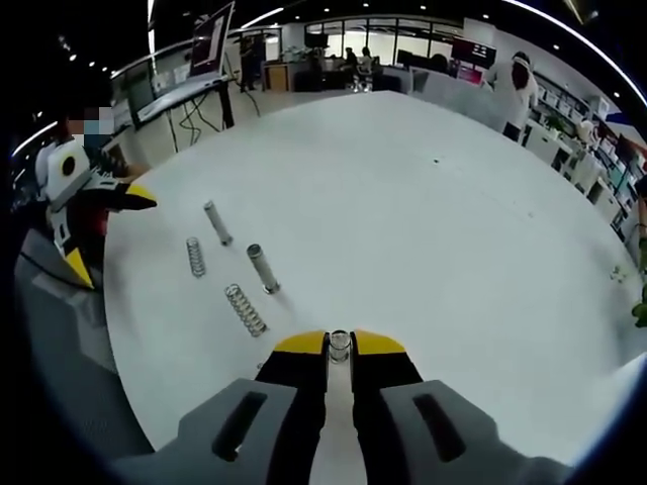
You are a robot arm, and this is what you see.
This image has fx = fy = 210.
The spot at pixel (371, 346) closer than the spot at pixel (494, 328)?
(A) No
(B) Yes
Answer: (B) Yes
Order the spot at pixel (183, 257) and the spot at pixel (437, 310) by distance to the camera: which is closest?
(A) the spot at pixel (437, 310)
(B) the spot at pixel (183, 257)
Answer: (A) the spot at pixel (437, 310)
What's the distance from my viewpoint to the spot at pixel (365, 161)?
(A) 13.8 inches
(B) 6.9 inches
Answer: (A) 13.8 inches
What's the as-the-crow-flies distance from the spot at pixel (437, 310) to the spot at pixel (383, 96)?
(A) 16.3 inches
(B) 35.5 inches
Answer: (B) 35.5 inches
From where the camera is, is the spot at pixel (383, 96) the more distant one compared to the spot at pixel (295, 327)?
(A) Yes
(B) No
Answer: (A) Yes
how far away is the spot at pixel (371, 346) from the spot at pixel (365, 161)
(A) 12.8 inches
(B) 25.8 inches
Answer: (A) 12.8 inches
